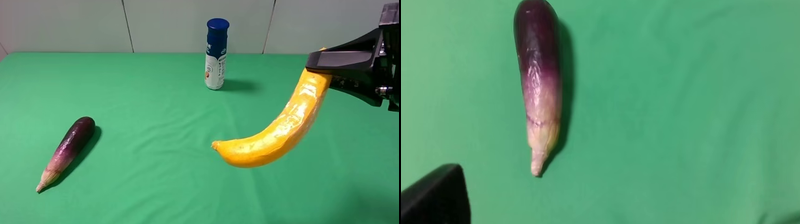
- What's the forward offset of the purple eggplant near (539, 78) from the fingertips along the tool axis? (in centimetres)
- 22.5 cm
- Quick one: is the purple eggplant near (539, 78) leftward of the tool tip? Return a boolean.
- true
